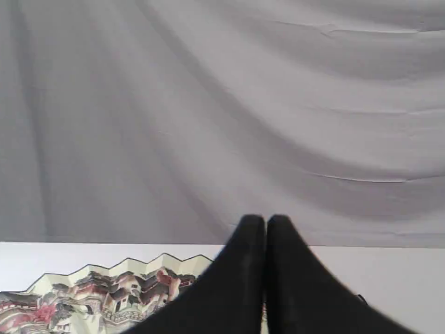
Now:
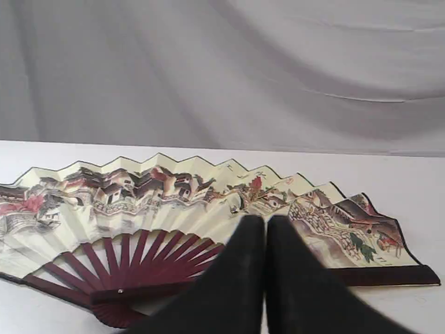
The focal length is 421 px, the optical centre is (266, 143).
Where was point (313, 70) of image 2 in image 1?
[311, 152]
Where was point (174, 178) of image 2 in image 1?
[179, 280]
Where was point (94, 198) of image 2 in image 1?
[103, 305]
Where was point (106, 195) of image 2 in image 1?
[115, 301]
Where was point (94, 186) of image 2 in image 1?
[103, 292]
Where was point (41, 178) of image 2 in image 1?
[53, 285]
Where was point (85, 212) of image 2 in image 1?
[94, 322]
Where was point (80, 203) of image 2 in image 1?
[89, 312]
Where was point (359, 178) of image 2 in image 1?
[357, 274]
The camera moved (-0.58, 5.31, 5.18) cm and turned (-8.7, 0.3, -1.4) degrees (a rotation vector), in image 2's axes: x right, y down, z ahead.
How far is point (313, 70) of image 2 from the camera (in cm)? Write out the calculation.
In image 1: (311, 152)
Lens distortion: small
With the camera's turn undone = (311, 152) rotated by (8.7, -0.3, 1.4) degrees = (310, 89)
Disparity in y = 89 - 70 = 19 px
Pixels from centre = 89 - 143 = -54 px
Depth = (focal length * move down - pixels from centre * move ahead) / disparity = (421 * 5.31 - (-54) * 5.18) / 19 = (2235.51 - (-279.72)) / 19 = 2515.23 / 19 = 132.4 cm
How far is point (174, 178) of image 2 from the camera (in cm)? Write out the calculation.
In image 1: (179, 280)
Lens distortion: small
With the camera's turn undone = (179, 280) rotated by (8.7, -0.3, 1.4) degrees = (177, 210)
Disparity in y = 210 - 178 = 32 px
Pixels from centre = 210 - 143 = 67 px
Depth = (focal length * move down - pixels from centre * move ahead) / disparity = (421 * 5.31 - 67 * 5.18) / 32 = (2235.51 - 347.06) / 32 = 1888.45 / 32 = 59.0 cm
